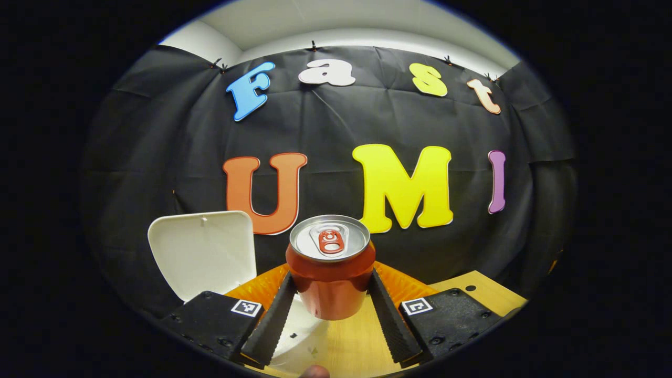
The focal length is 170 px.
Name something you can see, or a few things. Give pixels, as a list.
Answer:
- garbage bin [304,336]

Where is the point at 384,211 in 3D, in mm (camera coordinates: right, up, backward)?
(141, -60, -469)

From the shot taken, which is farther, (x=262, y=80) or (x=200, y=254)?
(x=262, y=80)

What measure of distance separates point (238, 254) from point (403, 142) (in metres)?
0.555

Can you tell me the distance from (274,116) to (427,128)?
0.545 m

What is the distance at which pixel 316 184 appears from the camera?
48.1cm

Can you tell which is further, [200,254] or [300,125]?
[300,125]

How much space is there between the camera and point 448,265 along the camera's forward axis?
47.8cm

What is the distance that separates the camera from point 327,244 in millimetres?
102

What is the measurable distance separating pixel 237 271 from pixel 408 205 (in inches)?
18.78

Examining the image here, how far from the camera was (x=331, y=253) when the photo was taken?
0.095 metres

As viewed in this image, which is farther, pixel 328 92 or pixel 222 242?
pixel 328 92

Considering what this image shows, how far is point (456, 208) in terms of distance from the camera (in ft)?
1.519

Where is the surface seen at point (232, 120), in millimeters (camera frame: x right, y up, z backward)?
(-413, 330, -518)

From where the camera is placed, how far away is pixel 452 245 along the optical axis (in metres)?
0.464

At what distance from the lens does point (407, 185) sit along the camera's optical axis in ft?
1.531

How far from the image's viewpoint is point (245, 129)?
0.511 metres

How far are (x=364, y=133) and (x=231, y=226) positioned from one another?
46.0 cm
